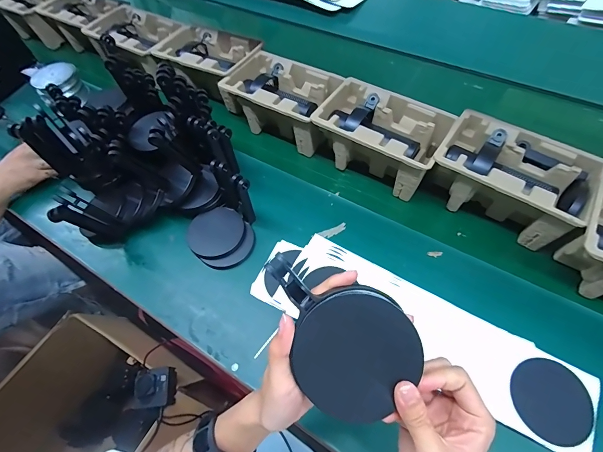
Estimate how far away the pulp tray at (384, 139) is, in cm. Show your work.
Edges: (315, 110), (433, 166)
Real size ≈ 24.7 cm
Size in pixels = √((433 − 315)² + (166 − 110)²) = 131 px
Focal length ≈ 320 px
Distance from the camera = focal length × real size ÷ size in pixels = 320 × 24.7 ÷ 131 = 60.3 cm
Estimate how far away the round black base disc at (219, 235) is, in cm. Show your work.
Edges: (187, 232), (244, 232)
Real size ≈ 9.8 cm
Size in pixels = 244 − 187 = 57 px
Distance from the camera = focal length × real size ÷ size in pixels = 320 × 9.8 ÷ 57 = 55.0 cm
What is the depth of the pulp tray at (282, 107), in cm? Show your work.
Edges: (218, 87), (344, 78)
Real size ≈ 26.8 cm
Size in pixels = √((344 − 218)² + (87 − 78)²) = 126 px
Distance from the camera = focal length × real size ÷ size in pixels = 320 × 26.8 ÷ 126 = 68.1 cm
